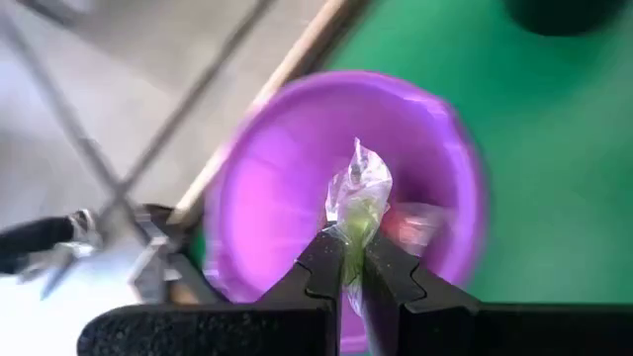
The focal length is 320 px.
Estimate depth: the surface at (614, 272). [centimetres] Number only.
23.8
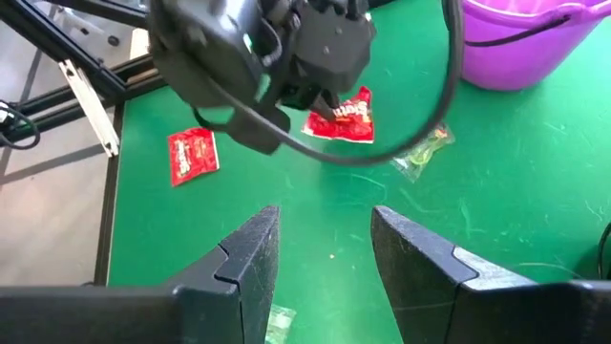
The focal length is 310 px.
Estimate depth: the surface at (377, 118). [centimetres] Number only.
39.7
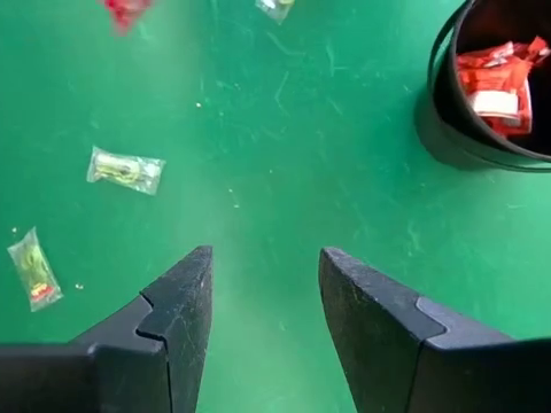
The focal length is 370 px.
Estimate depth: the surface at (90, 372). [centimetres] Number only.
3.3
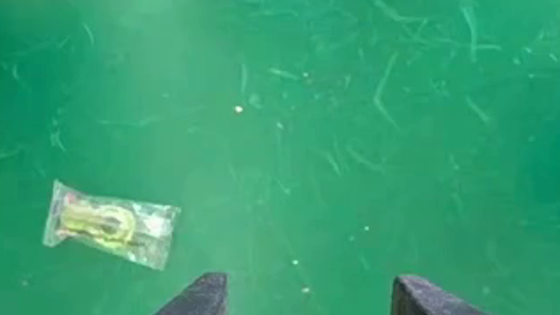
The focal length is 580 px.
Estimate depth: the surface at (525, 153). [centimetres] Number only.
33.5
